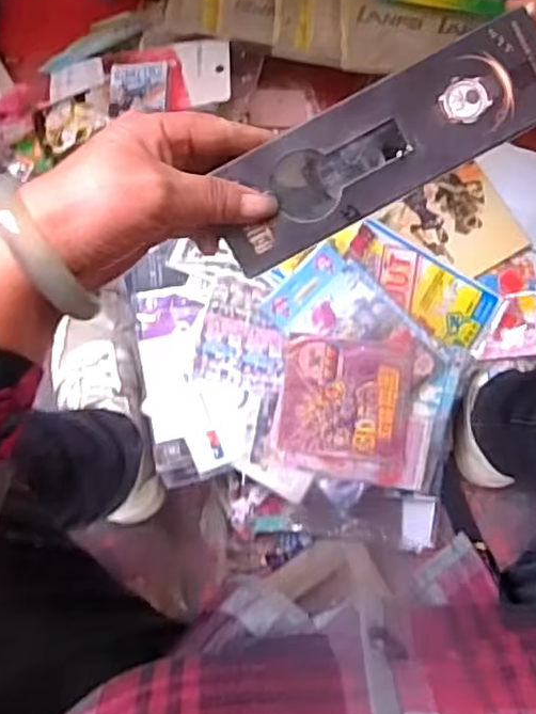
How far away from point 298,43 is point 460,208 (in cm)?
25.0

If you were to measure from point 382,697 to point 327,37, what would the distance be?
1.978 feet

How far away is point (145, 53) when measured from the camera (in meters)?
0.74

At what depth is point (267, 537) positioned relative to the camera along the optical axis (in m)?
0.82

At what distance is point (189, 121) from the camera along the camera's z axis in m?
0.33

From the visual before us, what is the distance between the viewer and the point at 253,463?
0.73 meters

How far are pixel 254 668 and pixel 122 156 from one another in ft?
0.70

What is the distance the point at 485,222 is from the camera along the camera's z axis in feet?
2.40

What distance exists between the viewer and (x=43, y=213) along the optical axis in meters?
0.30

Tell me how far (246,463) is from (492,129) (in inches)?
18.76

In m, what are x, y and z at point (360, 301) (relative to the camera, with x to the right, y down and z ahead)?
(0.094, -0.061, 0.694)

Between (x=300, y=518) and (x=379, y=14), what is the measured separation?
53.1cm

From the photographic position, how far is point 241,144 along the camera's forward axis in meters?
0.34

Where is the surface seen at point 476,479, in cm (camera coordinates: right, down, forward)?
(22.3, 11.9, 76.3)

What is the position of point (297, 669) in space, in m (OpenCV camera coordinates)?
(0.014, 0.114, 0.304)

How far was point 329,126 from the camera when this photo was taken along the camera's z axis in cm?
32.5

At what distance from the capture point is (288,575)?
2.622 ft
